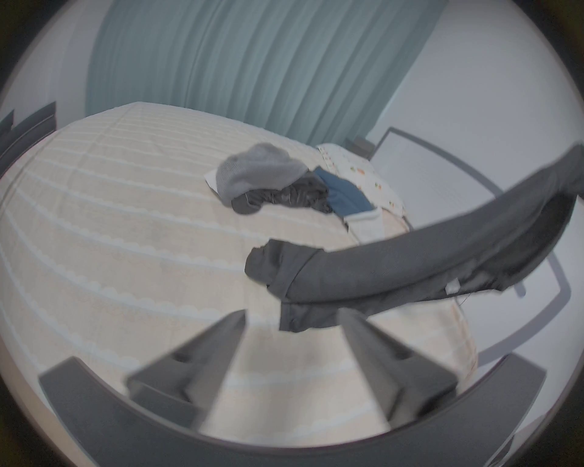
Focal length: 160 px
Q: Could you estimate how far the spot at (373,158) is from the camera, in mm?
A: around 1098 millimeters
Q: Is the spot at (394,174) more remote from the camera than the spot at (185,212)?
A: yes
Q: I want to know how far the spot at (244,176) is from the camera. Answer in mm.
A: around 287 millimeters
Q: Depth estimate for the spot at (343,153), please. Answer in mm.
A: around 897 millimeters
